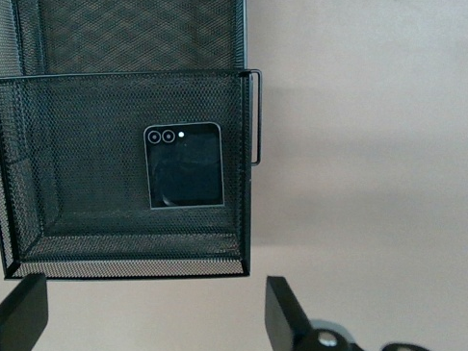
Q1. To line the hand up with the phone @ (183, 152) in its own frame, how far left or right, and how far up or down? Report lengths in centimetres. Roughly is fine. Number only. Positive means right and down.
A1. [+1, -4]

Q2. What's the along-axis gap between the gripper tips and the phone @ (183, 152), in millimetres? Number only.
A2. 192

